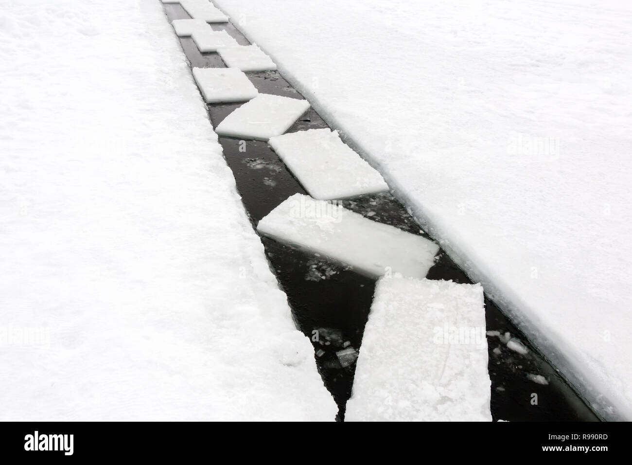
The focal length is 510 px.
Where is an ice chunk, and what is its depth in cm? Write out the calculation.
Location: (348, 237)
Opposite edges: (271, 212), (431, 264)
Apparent size = sqrt((431 - 271)^2 + (264 - 212)^2) = 168 px
True size: about 108.4 cm
Depth = focal length * true size / apparent size = 510 * 108.4 / 168 = 329.1 cm
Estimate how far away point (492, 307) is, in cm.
294.0
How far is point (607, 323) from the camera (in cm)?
276.5
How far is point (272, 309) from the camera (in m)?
2.760
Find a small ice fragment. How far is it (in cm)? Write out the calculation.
Location: (263, 117)
Opposite edges: (215, 130), (308, 103)
Apparent size = sqrt((308 - 215)^2 + (130 - 103)^2) = 97 px
True size: about 89.1 cm
Depth = focal length * true size / apparent size = 510 * 89.1 / 97 = 468.5 cm
